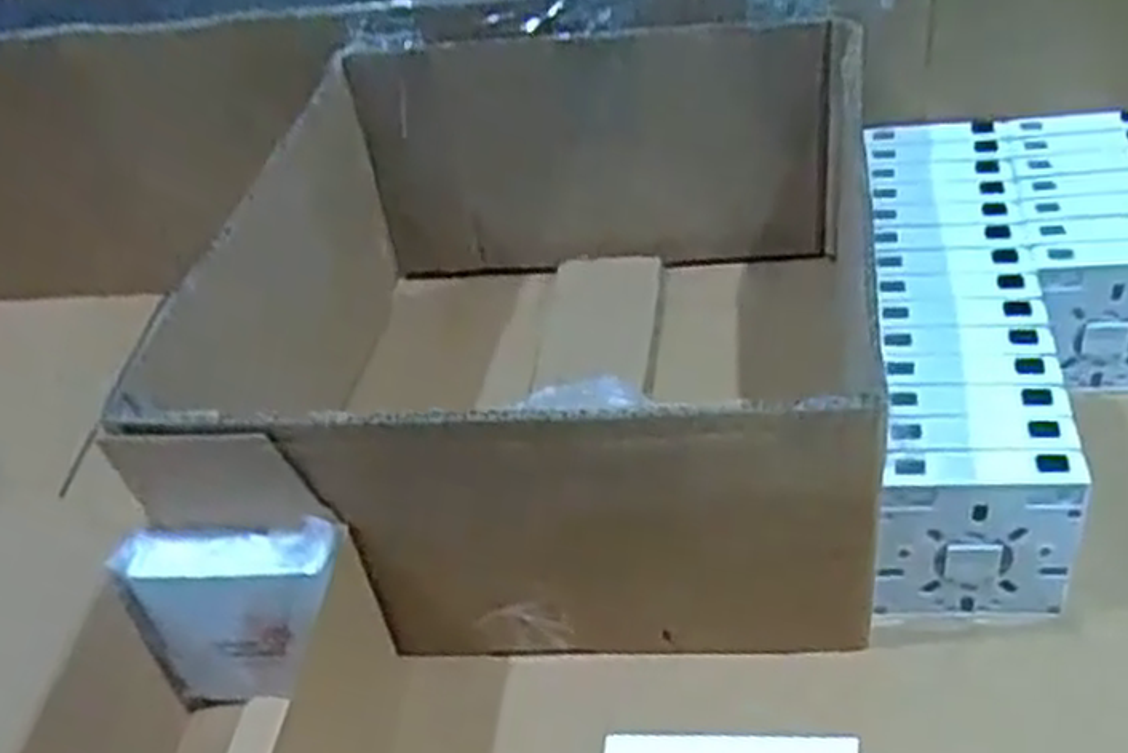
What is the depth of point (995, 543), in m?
0.499
